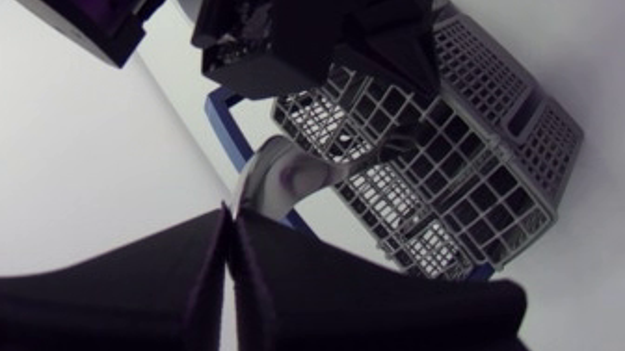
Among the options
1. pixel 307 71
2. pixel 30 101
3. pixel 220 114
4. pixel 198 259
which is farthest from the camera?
pixel 30 101

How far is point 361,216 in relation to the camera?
0.346m

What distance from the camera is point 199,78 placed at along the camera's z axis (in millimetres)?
674

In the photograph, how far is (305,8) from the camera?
0.137 meters

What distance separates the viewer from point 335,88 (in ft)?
0.992

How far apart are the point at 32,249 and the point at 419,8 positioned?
70.1 centimetres

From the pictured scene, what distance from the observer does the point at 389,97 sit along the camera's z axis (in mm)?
275

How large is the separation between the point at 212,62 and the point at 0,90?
2.598 ft

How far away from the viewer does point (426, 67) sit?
21.0 centimetres

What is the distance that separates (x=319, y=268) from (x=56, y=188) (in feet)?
2.458

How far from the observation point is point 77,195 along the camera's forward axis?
673 millimetres

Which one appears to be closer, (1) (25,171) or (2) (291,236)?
(2) (291,236)

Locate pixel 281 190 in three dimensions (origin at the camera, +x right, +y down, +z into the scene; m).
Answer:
(-0.010, 0.005, 0.133)

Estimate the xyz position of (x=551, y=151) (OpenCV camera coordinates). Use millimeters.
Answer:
(167, -9, 259)

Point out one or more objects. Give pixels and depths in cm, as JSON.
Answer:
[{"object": "flat steel utensil", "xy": [279, 182], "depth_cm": 13.2}, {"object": "grey cutlery basket", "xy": [478, 166], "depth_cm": 25.0}]

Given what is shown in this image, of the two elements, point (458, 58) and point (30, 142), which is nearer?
point (458, 58)

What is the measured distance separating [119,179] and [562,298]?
72.1 centimetres

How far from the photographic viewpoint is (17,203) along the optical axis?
612mm
